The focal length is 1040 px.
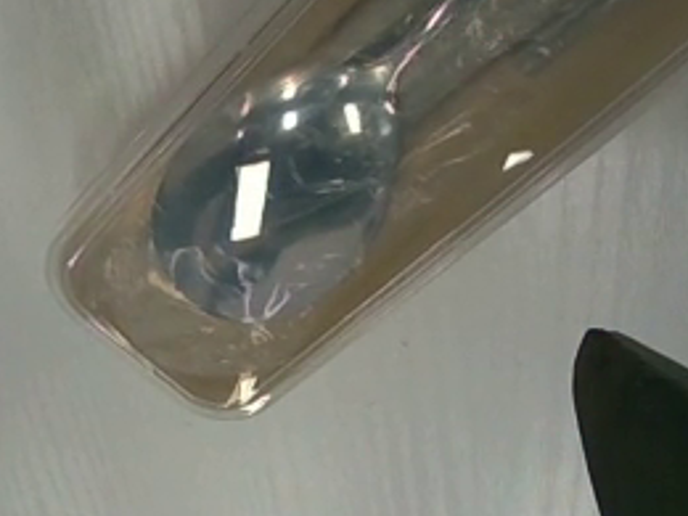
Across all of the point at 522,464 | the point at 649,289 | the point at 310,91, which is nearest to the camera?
the point at 310,91

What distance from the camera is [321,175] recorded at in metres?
0.17

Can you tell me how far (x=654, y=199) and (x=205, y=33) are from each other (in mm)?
85

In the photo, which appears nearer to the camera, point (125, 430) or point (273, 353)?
point (273, 353)

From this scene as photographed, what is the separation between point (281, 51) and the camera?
16.5cm

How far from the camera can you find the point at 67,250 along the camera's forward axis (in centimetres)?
18.6

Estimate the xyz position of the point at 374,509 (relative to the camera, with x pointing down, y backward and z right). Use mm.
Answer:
(57, -238, 7)

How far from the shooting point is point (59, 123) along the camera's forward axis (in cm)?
19.8

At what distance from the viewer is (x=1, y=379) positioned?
237 millimetres

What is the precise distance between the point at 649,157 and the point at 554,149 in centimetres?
2.3

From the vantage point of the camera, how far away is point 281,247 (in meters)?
0.18

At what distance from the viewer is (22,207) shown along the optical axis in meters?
0.21

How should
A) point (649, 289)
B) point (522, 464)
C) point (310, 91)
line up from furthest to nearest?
point (522, 464)
point (649, 289)
point (310, 91)

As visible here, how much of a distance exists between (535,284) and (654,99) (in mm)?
43

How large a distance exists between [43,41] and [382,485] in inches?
4.71

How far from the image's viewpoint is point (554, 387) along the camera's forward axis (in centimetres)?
21.1

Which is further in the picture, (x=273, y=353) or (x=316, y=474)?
(x=316, y=474)

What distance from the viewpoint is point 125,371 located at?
0.23 meters

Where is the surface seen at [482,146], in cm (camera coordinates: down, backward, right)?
(-1.8, -17.0, 2.2)

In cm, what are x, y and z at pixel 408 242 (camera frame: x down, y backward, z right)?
(-0.3, -17.6, 1.1)

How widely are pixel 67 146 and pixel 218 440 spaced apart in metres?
0.08

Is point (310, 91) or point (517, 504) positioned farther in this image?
point (517, 504)

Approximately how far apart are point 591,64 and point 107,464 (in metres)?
0.15
